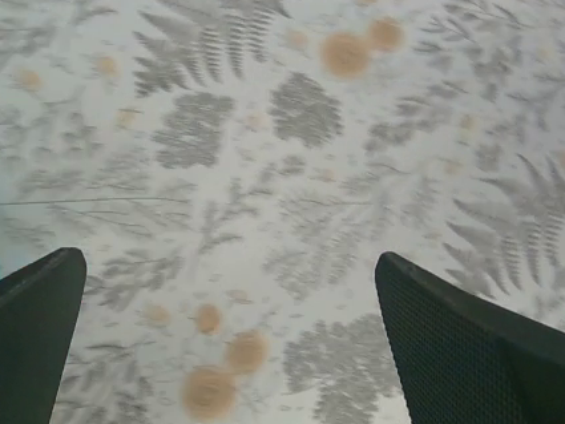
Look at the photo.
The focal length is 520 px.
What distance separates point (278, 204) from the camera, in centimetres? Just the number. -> 41.0
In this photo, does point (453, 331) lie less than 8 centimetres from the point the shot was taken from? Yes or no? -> No
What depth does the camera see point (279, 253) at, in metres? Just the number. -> 0.407
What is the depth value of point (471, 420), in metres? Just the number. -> 0.095
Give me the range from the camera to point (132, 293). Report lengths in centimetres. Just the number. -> 38.0
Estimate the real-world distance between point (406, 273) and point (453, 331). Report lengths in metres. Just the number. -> 0.028
